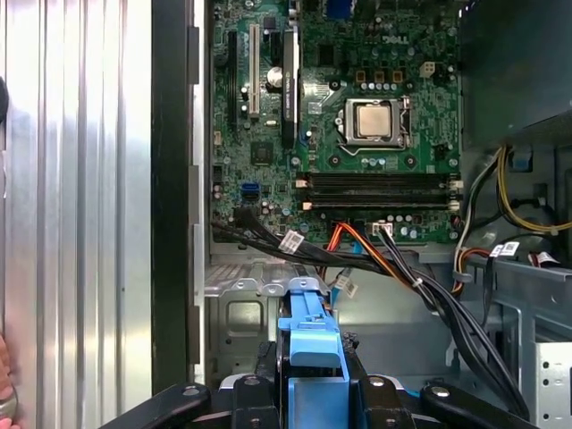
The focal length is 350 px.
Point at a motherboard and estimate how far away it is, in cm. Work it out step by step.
Position in the image: (336, 96)
Edge pixels: (214, 121), (458, 121)
Size in pixels = 458 − 214 = 244 px
Actual size ≈ 24.4 cm
Depth = focal length × actual size / size in pixels = 350 × 24.4 / 244 = 35.0 cm
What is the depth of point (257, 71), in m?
0.34
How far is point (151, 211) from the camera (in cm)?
18.5
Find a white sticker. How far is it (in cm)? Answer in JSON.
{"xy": [292, 239], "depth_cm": 27.3}
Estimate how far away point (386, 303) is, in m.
0.37
